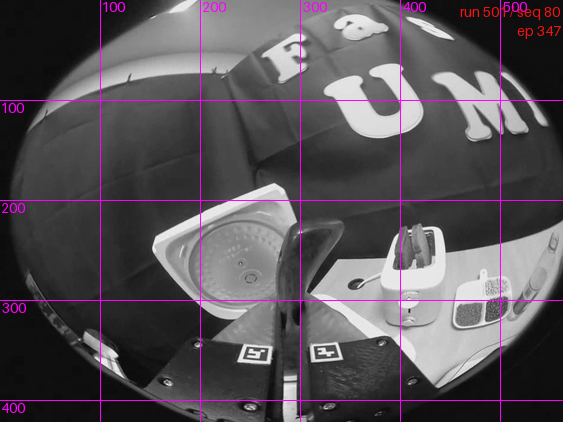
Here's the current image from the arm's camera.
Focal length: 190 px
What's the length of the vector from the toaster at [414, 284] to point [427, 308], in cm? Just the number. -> 8.4
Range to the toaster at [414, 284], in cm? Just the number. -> 23.4
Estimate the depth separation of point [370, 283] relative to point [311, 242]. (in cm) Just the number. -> 40.6
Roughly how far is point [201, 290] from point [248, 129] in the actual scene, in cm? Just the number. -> 87.3
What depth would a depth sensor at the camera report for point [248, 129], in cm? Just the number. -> 88.0
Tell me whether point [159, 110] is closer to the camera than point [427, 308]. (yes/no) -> no
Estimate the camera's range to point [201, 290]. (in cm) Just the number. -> 26.3
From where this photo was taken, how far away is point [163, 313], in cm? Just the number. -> 67.4
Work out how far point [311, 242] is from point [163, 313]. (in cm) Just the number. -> 101.5
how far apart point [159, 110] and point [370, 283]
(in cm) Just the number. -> 120.7
